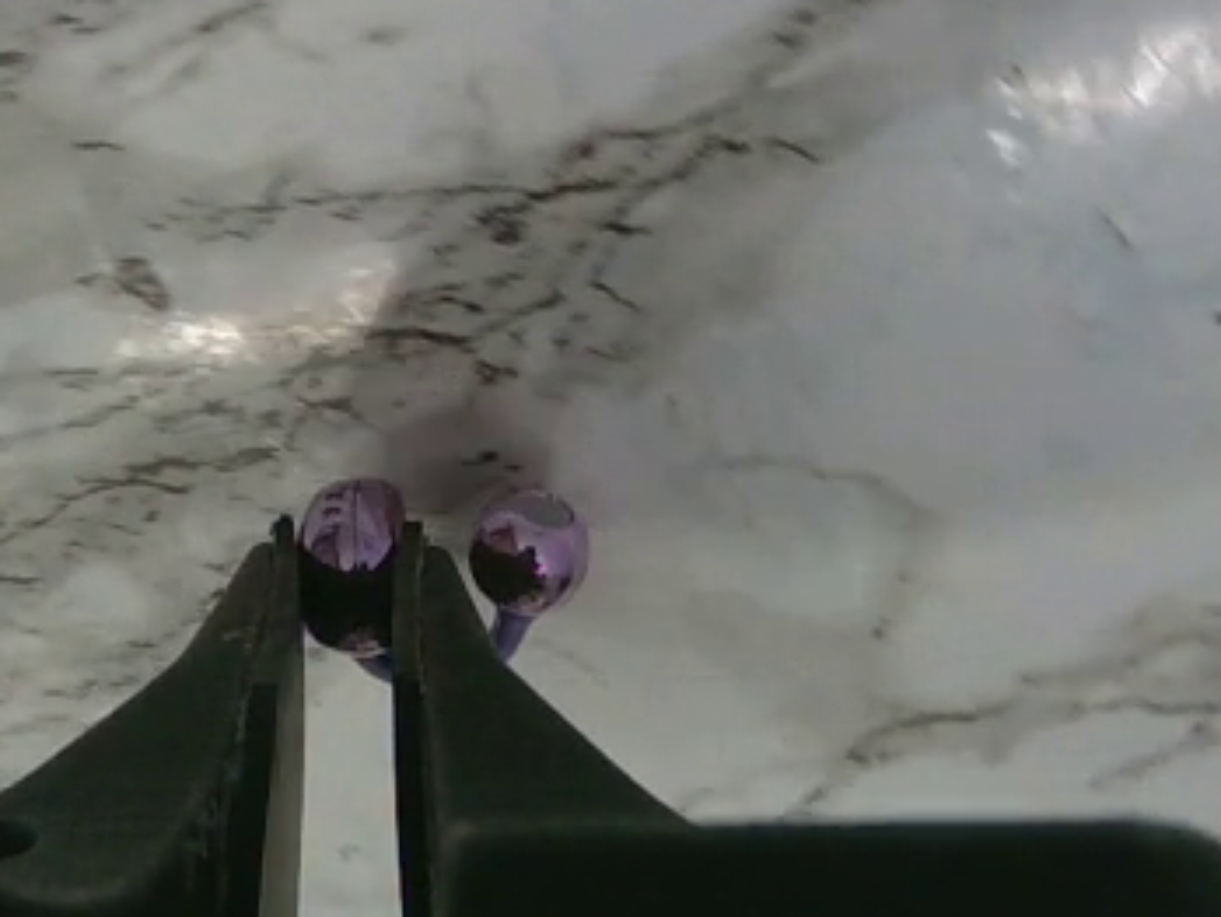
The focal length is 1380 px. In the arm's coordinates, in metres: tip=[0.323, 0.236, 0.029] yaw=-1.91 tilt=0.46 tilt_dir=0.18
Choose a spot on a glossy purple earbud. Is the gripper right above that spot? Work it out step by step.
Glossy purple earbud: at (533, 544)
Where the gripper would land: (359, 584)
Gap right in the image: about 0.018 m
Gap up in the image: about 0.003 m
Image right, in the arm's axes = (cos(yaw), sin(yaw)) = (cos(-1.91), sin(-1.91)) = (-0.333, -0.943)
Image up, in the arm's axes = (-sin(yaw), cos(yaw)) = (0.943, -0.333)
Move = gap right * image right + gap up * image up = 0.018 * (-0.333, -0.943) + 0.003 * (0.943, -0.333) = (-0.003, -0.018) m
Goal = tip + move = (0.323, 0.236) + (-0.003, -0.018) = (0.320, 0.218) m
Distance to move = sqrt((-0.003)^2 + (-0.018)^2) = 0.018 m
Lined up (within 0.02 m)? 0.018 < 0.02, so yes
